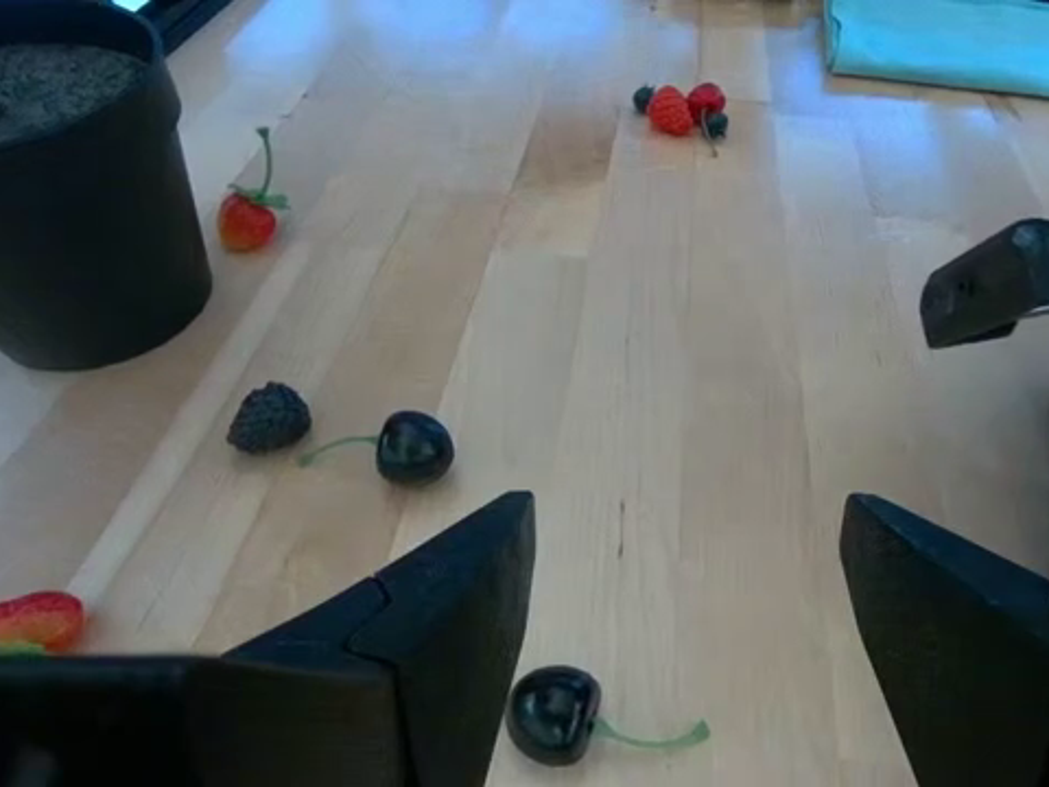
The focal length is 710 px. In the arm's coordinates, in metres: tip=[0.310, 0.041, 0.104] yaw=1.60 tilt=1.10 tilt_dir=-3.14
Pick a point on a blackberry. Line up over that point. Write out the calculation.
Blackberry: pixel (269, 425)
Spot straight below the gripper: (649, 755)
Offset right in the image ~ -0.129 m
Offset up in the image ~ 0.098 m
Image right, in the arm's axes = (cos(yaw), sin(yaw)) = (cos(1.60), sin(1.60)) = (-0.029, 1.000)
Image up, in the arm's axes = (-sin(yaw), cos(yaw)) = (-1.000, -0.029)
Move = offset right * image right + offset up * image up = -0.129 * (-0.029, 1.000) + 0.098 * (-1.000, -0.029) = (-0.094, -0.132) m
New position = tip + move = (0.310, 0.041) + (-0.094, -0.132) = (0.216, -0.091) m
Length of the move = sqrt((-0.094)**2 + (-0.132)**2) = 0.162 m
Lined up before the move (within 0.02 m)? 0.162 >= 0.02, so no
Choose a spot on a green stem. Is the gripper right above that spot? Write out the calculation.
Green stem: pixel (309, 457)
Spot straight below the gripper: (649, 755)
Offset right in the image ~ -0.118 m
Offset up in the image ~ 0.094 m
Image right, in the arm's axes = (cos(yaw), sin(yaw)) = (cos(1.60), sin(1.60)) = (-0.029, 1.000)
Image up, in the arm's axes = (-sin(yaw), cos(yaw)) = (-1.000, -0.029)
Move = offset right * image right + offset up * image up = -0.118 * (-0.029, 1.000) + 0.094 * (-1.000, -0.029) = (-0.091, -0.121) m
New position = tip + move = (0.310, 0.041) + (-0.091, -0.121) = (0.219, -0.080) m
Length of the move = sqrt((-0.091)**2 + (-0.121)**2) = 0.151 m
Lined up (within 0.02 m)? 0.151 >= 0.02, so no
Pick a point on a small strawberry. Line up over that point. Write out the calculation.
Small strawberry: pixel (27, 624)
Spot straight below the gripper: (649, 755)
Offset right in the image ~ -0.168 m
Offset up in the image ~ 0.025 m
Image right, in the arm's axes = (cos(yaw), sin(yaw)) = (cos(1.60), sin(1.60)) = (-0.029, 1.000)
Image up, in the arm's axes = (-sin(yaw), cos(yaw)) = (-1.000, -0.029)
Move = offset right * image right + offset up * image up = -0.168 * (-0.029, 1.000) + 0.025 * (-1.000, -0.029) = (-0.020, -0.169) m
New position = tip + move = (0.310, 0.041) + (-0.020, -0.169) = (0.290, -0.128) m
Length of the move = sqrt((-0.020)**2 + (-0.169)**2) = 0.170 m
Lined up before the move (within 0.02 m)? 0.170 >= 0.02, so no
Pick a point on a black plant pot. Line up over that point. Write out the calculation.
Black plant pot: pixel (66, 265)
Spot straight below the gripper: (649, 755)
Offset right in the image ~ -0.194 m
Offset up in the image ~ 0.131 m
Image right, in the arm's axes = (cos(yaw), sin(yaw)) = (cos(1.60), sin(1.60)) = (-0.029, 1.000)
Image up, in the arm's axes = (-sin(yaw), cos(yaw)) = (-1.000, -0.029)
Move = offset right * image right + offset up * image up = -0.194 * (-0.029, 1.000) + 0.131 * (-1.000, -0.029) = (-0.125, -0.198) m
New position = tip + move = (0.310, 0.041) + (-0.125, -0.198) = (0.185, -0.157) m
Length of the move = sqrt((-0.125)**2 + (-0.198)**2) = 0.234 m
Lined up before the move (within 0.02 m)? 0.234 >= 0.02, so no
